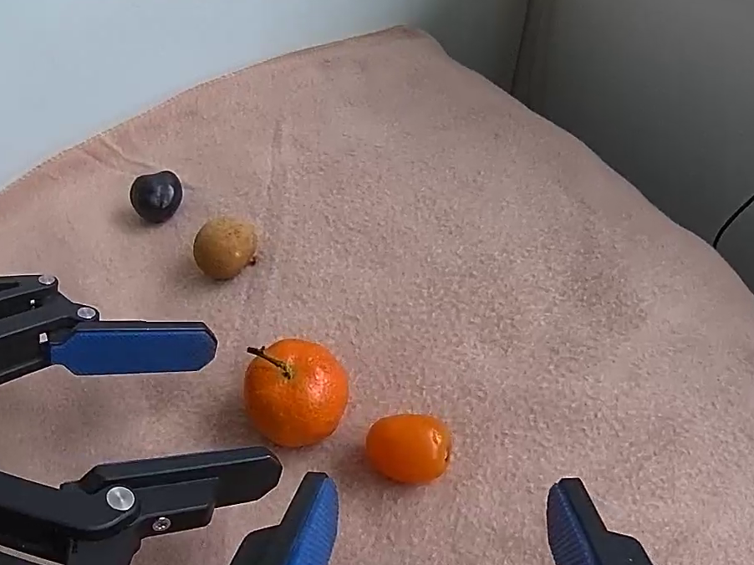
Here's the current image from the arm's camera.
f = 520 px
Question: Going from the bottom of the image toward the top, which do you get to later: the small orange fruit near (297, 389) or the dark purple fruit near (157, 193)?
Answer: The dark purple fruit.

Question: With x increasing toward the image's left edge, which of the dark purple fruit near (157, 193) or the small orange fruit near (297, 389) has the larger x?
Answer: The dark purple fruit.

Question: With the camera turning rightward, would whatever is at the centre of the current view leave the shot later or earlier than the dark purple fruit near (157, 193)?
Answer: Later.

